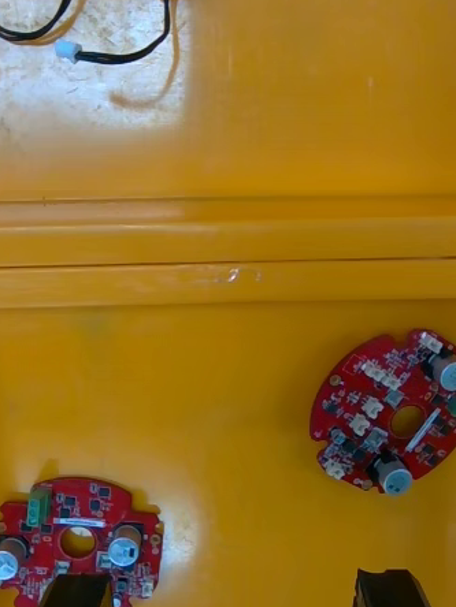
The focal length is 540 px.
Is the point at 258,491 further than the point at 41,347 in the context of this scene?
Yes

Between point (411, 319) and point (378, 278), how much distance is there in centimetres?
8.0

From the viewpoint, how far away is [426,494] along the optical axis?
296 mm

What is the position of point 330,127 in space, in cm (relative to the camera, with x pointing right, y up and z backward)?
(4.7, 8.0, -25.0)

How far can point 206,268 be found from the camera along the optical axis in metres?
0.199

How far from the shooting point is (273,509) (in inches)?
11.63

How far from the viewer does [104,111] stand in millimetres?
246

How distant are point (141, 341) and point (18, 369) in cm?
6.5

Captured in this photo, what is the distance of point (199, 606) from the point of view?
31.0 cm

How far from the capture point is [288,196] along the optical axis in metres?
0.256

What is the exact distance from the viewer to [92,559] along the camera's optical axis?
0.956ft

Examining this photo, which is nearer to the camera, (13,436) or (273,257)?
(273,257)

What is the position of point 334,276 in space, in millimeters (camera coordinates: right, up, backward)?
(40, 10, -201)

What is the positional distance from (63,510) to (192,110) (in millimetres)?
216

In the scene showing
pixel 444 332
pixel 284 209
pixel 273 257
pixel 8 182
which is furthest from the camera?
pixel 444 332

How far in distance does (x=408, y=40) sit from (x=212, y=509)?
0.832 ft

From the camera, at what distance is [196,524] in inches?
11.67

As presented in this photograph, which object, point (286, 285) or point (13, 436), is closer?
point (286, 285)

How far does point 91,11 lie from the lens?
0.237 meters

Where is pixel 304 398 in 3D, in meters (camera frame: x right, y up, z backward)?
(0.040, -0.050, -0.279)

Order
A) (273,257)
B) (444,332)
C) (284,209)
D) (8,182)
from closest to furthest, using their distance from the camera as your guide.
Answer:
(273,257) < (284,209) < (8,182) < (444,332)

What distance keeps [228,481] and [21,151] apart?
0.196m

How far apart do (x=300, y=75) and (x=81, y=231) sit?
0.124 m
